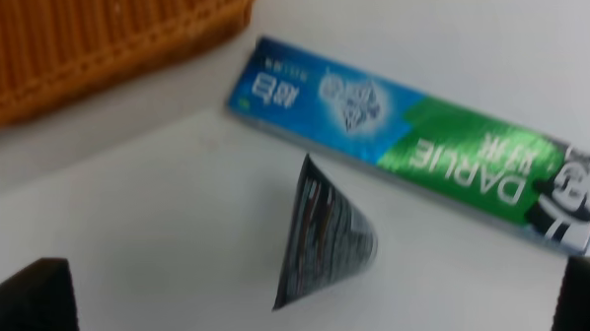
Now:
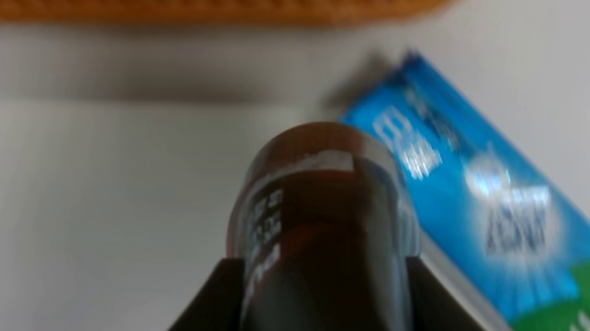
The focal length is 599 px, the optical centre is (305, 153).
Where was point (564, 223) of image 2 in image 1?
[388, 93]
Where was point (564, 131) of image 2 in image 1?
[385, 42]
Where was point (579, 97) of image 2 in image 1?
[386, 16]
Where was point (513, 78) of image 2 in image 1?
[340, 24]
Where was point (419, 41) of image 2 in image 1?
[272, 29]
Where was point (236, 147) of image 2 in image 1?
[183, 151]
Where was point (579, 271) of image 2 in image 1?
[409, 117]
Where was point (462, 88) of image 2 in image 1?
[311, 45]
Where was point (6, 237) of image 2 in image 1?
hidden
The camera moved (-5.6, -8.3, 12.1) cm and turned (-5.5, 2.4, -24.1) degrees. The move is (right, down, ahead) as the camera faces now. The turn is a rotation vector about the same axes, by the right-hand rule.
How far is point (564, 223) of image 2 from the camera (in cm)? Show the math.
In image 1: (388, 93)
Lens distortion: small
Corrected for the turn = (388, 93) rotated by (5.5, -2.4, 24.1) degrees = (393, 71)
Parallax in x = 393 − 564 = -171 px
Pixels from centre = 393 − 305 = 88 px
Depth = (focal length × move right − pixels from centre × move ahead) / parallax = (599 × (-5.6) − 88 × 12.1) / (-171) = (-3354.4 − 1064.8) / (-171) = -4419.2 / (-171) = 25.8 cm
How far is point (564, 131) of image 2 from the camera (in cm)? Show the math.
In image 1: (385, 42)
Lens distortion: small
Corrected for the turn = (385, 42) rotated by (5.5, -2.4, 24.1) degrees = (412, 22)
Parallax in x = 412 − 564 = -152 px
Pixels from centre = 412 − 305 = 107 px
Depth = (focal length × move right − pixels from centre × move ahead) / parallax = (599 × (-5.6) − 107 × 12.1) / (-152) = (-3354.4 − 1294.7) / (-152) = -4649.1 / (-152) = 30.6 cm
